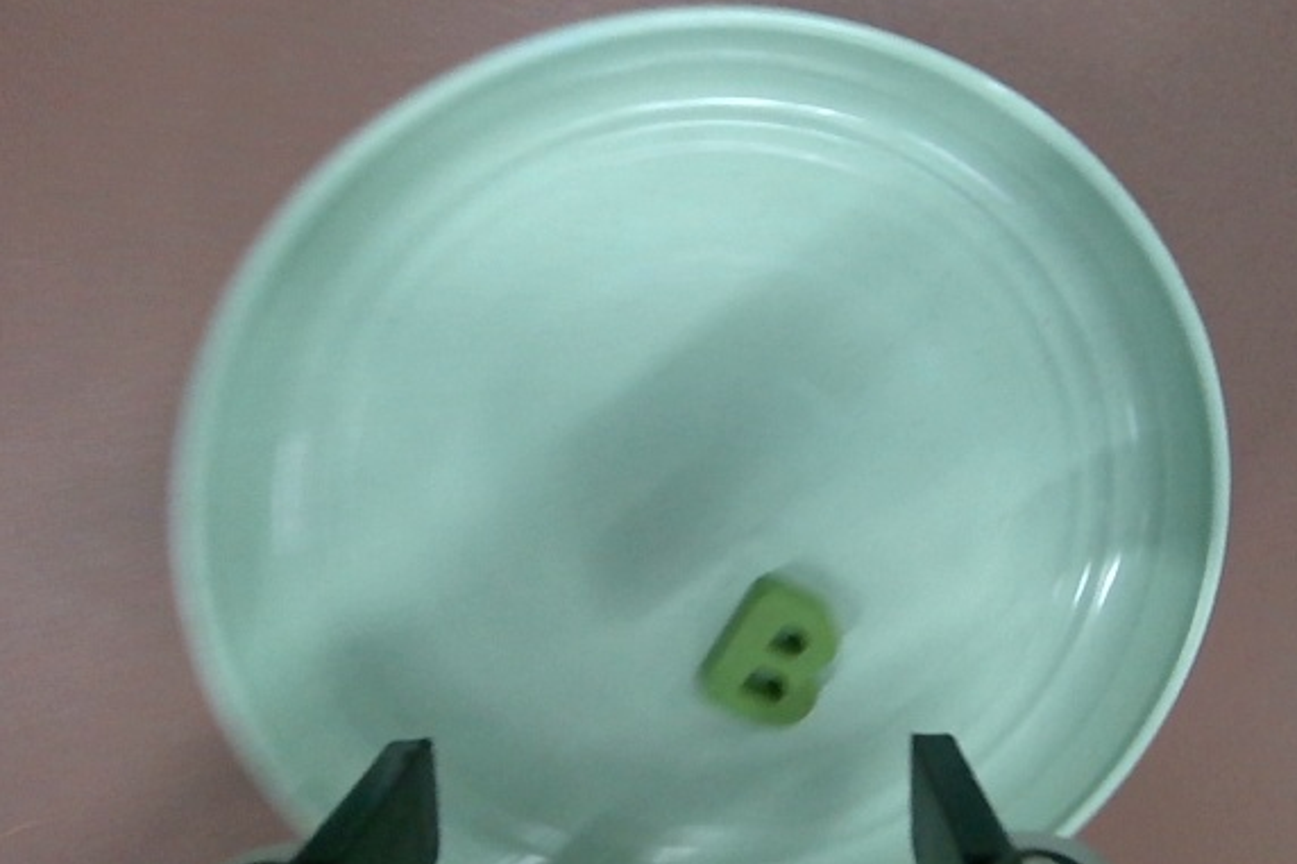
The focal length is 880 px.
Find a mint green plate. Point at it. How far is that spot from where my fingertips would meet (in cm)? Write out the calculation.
Where the fingertips would meet: pixel (672, 758), depth ≈ 16.4 cm
Mint green plate: pixel (683, 305), depth ≈ 17.5 cm
Forward = object depth - fingertip depth = 17.5 - 16.4 = 1.1 cm
Right of the fingertips ≈ 0.1 cm
Down from the fingertips ≈ -8.6 cm
Distance = √(forward² + right² + down²) = √(1.1² + 0.1² + (-8.6)²) = 8.7 cm
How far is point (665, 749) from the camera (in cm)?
20.1
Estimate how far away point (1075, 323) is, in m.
0.17
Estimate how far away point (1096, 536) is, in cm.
18.7
